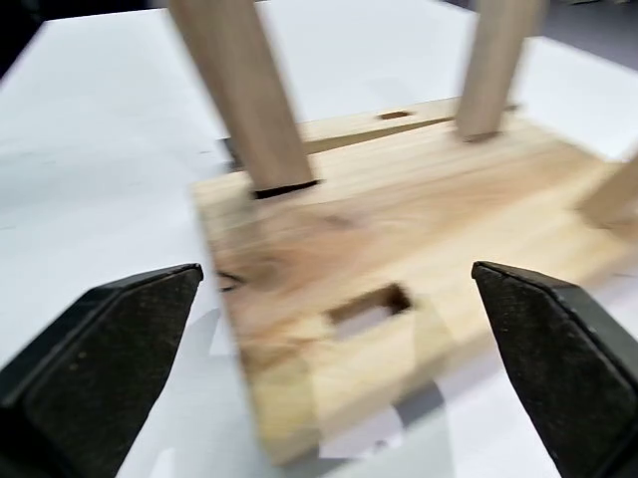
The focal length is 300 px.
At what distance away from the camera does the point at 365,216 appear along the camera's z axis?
0.16 metres

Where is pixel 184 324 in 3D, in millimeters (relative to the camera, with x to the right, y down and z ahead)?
(-42, 21, 89)

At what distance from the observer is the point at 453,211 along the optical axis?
0.520 feet

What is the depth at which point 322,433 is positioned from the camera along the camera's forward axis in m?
0.11

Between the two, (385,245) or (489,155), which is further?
(489,155)

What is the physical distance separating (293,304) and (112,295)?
66mm

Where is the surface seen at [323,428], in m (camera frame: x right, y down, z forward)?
(-0.001, 0.059, 0.103)

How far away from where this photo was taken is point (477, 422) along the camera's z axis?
115mm

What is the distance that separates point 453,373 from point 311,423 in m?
0.07

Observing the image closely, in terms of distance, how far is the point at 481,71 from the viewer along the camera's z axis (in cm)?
17.6

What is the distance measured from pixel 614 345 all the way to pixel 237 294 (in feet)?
0.37

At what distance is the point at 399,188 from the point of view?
172 mm

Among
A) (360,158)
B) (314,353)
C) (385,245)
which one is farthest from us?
(360,158)

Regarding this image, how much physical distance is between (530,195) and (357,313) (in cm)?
12.1

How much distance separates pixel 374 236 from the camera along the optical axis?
0.479 feet

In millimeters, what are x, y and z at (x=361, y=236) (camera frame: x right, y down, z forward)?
(16, -9, 146)

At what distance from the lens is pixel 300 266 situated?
0.13 metres

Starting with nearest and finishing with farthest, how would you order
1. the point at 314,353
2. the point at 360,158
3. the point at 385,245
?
1. the point at 314,353
2. the point at 385,245
3. the point at 360,158

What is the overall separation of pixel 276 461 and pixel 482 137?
0.728 ft

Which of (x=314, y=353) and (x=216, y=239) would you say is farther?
(x=216, y=239)

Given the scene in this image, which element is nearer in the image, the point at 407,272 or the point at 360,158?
the point at 407,272

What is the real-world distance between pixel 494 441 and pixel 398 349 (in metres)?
0.05

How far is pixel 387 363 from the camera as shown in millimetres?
107
